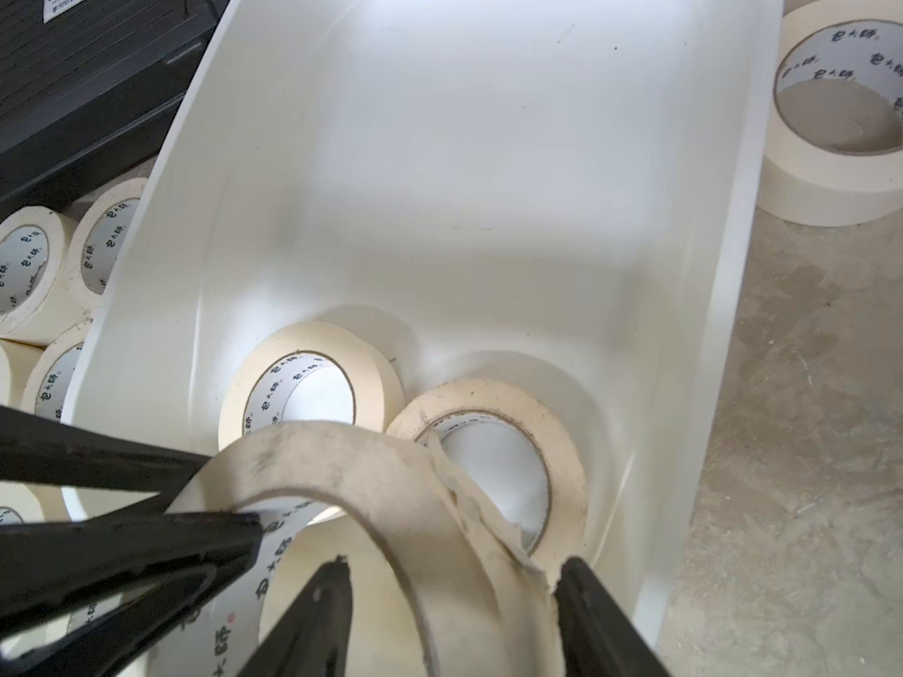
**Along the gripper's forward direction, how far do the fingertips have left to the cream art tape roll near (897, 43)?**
22.0 cm along the approach axis.

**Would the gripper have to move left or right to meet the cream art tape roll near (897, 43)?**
From what I can see, right.

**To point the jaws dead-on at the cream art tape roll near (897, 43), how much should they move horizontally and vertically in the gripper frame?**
Move the gripper 24.8 cm right and 12.2 cm up.

